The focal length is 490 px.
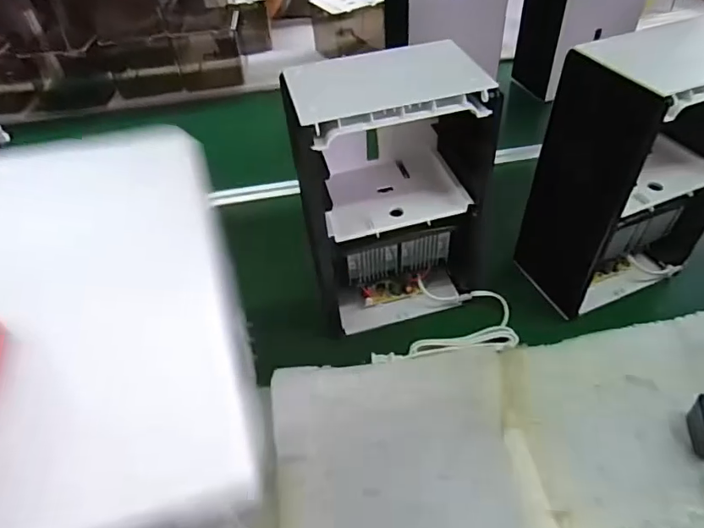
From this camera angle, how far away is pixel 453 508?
0.526m

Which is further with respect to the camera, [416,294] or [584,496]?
[416,294]

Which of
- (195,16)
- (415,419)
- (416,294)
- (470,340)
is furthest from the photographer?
(195,16)

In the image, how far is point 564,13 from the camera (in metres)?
0.989

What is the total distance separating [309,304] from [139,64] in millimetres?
1104

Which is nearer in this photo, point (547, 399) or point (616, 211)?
point (616, 211)

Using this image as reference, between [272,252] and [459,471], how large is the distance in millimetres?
392

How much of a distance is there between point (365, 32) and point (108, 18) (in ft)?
2.277

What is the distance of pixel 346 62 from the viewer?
52.8 centimetres

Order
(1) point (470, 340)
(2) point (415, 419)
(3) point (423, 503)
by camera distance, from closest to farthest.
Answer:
1. (3) point (423, 503)
2. (2) point (415, 419)
3. (1) point (470, 340)

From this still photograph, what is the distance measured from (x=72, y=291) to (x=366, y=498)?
39.5 cm

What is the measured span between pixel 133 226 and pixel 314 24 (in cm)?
123.8

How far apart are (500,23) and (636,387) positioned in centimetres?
74.0

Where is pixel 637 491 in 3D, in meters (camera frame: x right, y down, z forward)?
(0.308, 0.243, 0.543)

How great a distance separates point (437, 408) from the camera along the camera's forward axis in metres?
0.595

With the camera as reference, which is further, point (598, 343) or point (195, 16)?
point (195, 16)

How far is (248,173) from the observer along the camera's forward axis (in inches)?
56.38

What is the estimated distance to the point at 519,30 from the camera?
1142 mm

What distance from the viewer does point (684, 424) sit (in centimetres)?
58.1

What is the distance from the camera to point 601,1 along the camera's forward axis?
98.6 cm

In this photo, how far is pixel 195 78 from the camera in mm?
1246

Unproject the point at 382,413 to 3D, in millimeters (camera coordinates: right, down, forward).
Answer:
(36, 174, 593)

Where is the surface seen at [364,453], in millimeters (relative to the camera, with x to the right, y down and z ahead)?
(14, 209, 565)
